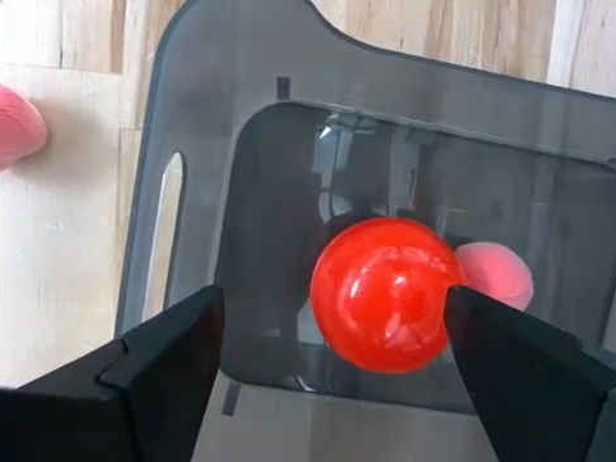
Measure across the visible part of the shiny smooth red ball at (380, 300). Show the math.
Actual size ≈ 5.4 cm
Endpoints: (361, 367), (405, 219)
Apparent size = √((405 - 361)² + (367 - 219)²) = 154 px
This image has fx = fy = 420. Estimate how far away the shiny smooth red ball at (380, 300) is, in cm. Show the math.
Depth = focal length · actual size / apparent size = 420 · 5.4 / 154 = 14.7 cm
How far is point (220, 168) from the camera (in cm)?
17.3
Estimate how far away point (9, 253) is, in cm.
17.1
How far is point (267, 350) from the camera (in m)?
0.180
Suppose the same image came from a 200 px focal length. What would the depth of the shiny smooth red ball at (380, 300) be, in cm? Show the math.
Depth = focal length · actual size / apparent size = 200 · 5.4 / 154 = 7.0 cm
